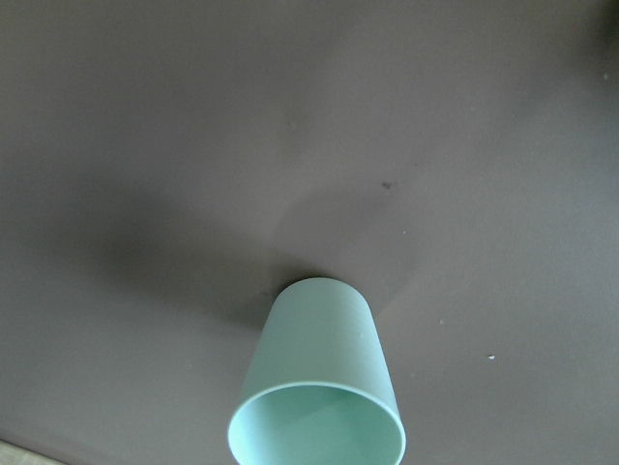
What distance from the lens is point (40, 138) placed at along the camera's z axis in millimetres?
213

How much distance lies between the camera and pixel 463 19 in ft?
0.59

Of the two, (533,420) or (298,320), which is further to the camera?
(533,420)

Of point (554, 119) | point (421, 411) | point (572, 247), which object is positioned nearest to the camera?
point (554, 119)

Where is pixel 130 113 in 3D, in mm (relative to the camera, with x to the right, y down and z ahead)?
(-83, -54, 205)

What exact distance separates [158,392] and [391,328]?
16.4 cm

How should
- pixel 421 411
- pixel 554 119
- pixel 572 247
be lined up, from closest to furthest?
pixel 554 119 → pixel 572 247 → pixel 421 411

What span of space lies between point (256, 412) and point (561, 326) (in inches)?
7.07

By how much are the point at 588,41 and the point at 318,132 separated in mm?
117

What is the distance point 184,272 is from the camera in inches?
9.86

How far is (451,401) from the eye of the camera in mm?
295

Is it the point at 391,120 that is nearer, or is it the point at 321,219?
the point at 391,120

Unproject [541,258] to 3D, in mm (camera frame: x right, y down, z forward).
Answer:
(121, 14, 236)

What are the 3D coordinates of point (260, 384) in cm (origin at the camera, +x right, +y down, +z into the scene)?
(-2.0, 6.1, 17.9)

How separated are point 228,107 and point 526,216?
0.15m

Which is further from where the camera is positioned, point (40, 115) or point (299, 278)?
point (299, 278)

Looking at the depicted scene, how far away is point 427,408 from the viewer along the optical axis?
0.984ft

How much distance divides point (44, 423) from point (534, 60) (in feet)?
1.26

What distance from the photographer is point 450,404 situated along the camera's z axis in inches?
11.68

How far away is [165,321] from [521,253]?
0.20 meters

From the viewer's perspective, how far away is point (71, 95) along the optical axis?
7.94 inches

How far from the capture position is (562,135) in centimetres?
20.2

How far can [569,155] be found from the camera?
206 mm
